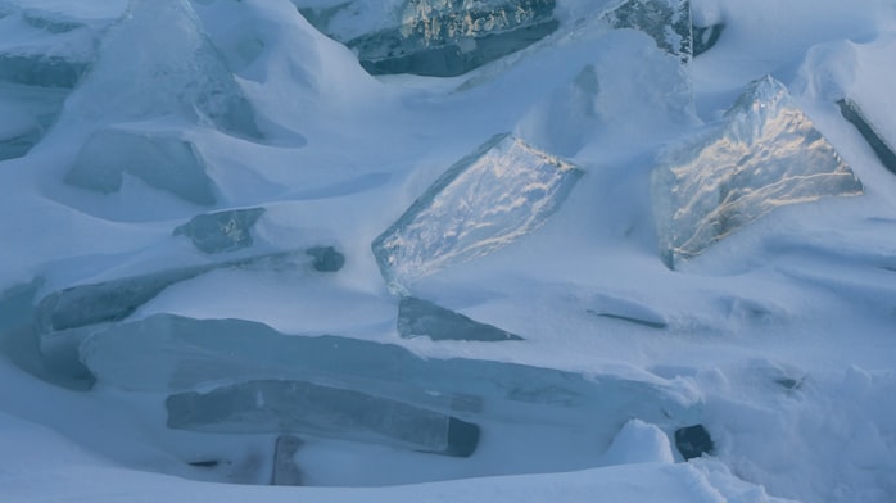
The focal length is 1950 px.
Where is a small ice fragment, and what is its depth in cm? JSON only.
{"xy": [321, 416], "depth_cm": 340.4}
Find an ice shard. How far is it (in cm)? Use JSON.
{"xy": [365, 371], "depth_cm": 341.3}
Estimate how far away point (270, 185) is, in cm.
398.1
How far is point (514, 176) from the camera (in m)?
3.849
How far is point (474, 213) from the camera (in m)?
3.771
